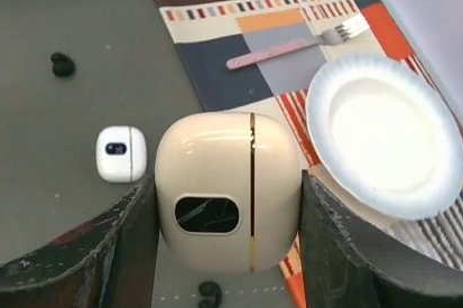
1. gripper aperture needed for the cream charging case at (227, 174) in centimetres? Round it.
~4 centimetres
2. Order the black earbud at (210, 289) and the cream charging case at (227, 174) by distance to the camera: which is closest?
the cream charging case
